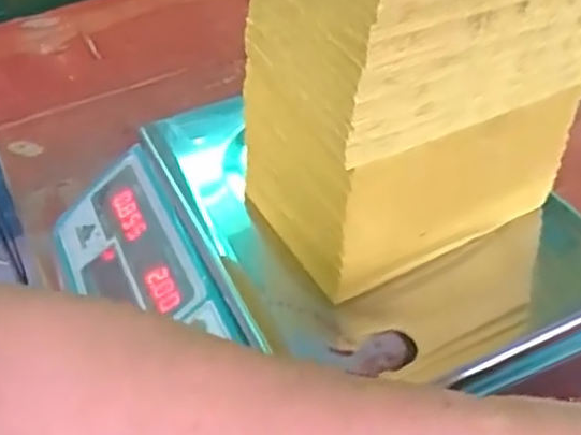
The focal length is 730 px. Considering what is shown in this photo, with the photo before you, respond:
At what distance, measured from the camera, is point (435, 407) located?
30.3 cm

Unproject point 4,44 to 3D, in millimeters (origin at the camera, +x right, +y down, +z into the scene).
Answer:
(-337, -203, 832)

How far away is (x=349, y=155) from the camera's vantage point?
0.37 m

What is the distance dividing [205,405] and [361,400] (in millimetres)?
62

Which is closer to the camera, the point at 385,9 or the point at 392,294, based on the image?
the point at 385,9

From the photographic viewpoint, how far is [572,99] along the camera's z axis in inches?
16.85

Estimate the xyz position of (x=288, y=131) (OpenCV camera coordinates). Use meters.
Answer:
(-0.001, -0.050, 0.421)

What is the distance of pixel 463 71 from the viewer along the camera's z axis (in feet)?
1.20

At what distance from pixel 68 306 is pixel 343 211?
15.2cm

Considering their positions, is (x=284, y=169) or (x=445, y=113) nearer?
(x=445, y=113)

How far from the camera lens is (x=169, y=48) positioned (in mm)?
838

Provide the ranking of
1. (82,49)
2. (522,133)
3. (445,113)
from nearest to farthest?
(445,113) → (522,133) → (82,49)

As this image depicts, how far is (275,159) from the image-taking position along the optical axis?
0.45 m

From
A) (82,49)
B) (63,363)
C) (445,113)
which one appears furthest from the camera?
(82,49)

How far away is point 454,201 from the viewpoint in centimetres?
43.3

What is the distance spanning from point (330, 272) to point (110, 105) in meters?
0.43

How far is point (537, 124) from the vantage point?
423mm

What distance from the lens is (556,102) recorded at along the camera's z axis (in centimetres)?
42.1

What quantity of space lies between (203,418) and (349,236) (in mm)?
139

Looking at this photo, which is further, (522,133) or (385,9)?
(522,133)

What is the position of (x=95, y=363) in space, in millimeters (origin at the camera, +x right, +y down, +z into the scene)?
(-79, 59, 300)

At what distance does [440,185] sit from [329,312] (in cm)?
9.8

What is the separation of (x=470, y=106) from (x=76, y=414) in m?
0.24
